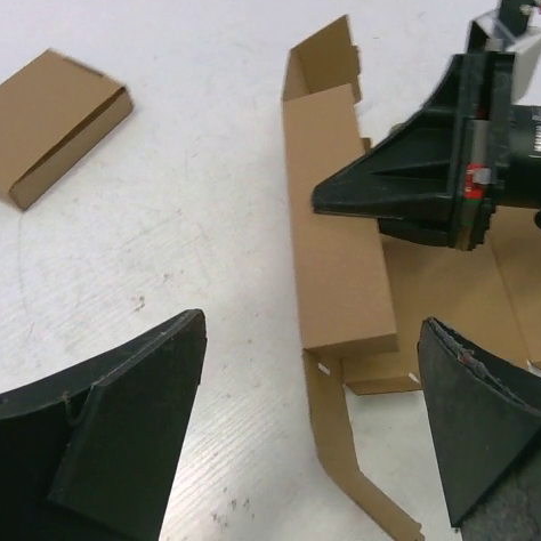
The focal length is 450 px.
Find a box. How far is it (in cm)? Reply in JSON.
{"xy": [29, 130], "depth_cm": 34.1}
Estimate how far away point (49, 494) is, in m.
0.07
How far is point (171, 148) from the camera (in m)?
0.38
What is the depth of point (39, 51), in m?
0.42
